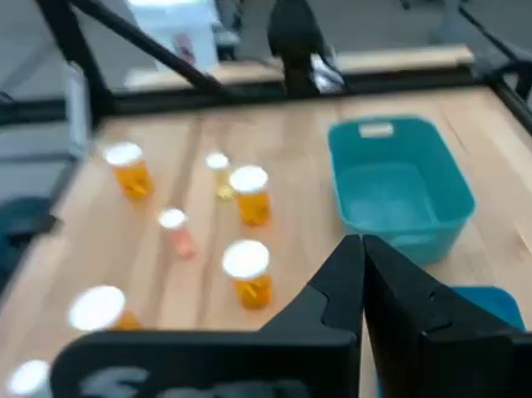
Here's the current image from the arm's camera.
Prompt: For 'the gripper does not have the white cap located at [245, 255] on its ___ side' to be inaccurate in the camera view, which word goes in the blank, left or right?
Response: left

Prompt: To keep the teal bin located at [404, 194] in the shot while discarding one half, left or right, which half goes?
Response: left

